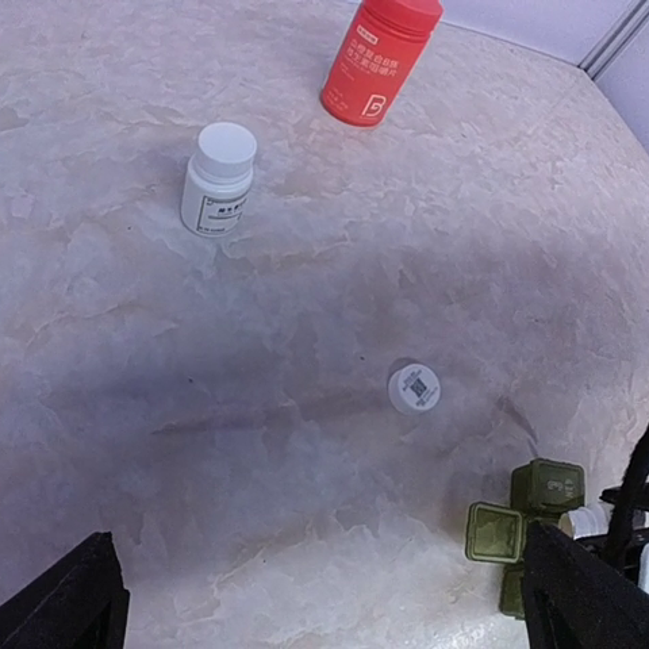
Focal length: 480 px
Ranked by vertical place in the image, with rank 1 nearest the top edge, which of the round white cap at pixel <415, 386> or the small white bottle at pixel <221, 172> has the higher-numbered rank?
The round white cap.
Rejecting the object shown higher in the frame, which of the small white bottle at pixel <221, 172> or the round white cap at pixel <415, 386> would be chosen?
The round white cap.
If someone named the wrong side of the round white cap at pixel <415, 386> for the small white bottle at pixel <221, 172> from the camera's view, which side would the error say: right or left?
Right.
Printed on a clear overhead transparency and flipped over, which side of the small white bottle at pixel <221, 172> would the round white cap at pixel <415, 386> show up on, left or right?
Left.
